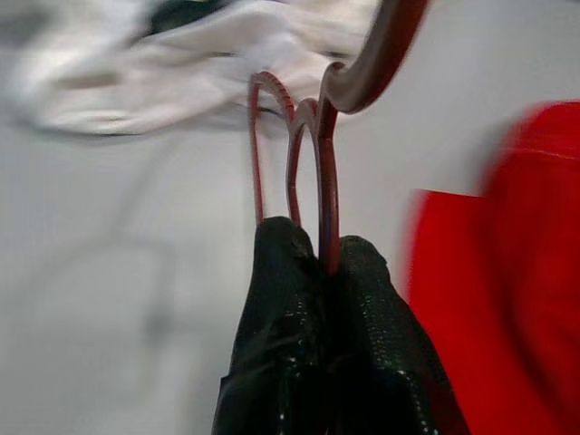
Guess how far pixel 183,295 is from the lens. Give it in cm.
18.3 centimeters

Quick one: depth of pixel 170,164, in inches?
9.3 inches

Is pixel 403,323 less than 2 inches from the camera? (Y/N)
N

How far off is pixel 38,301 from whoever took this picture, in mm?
178 millimeters

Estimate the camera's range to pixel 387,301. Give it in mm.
67 millimeters

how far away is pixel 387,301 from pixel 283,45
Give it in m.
0.234 meters

